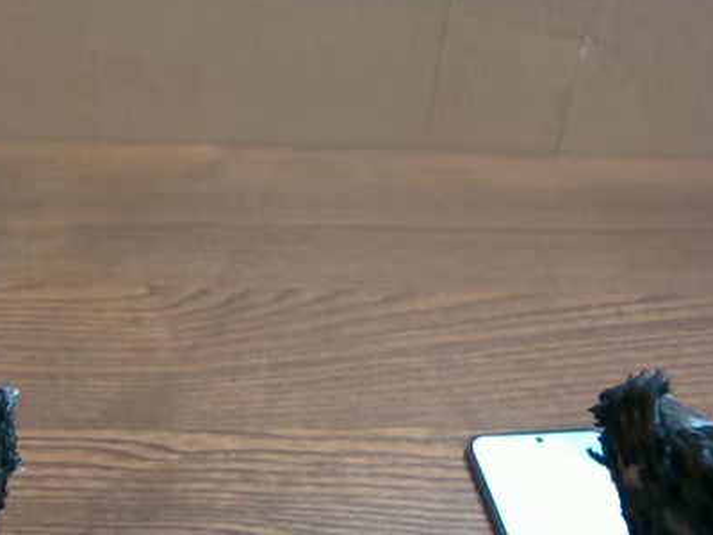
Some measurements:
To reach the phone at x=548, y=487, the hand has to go right.
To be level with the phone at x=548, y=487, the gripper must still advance 11.8 centimeters.
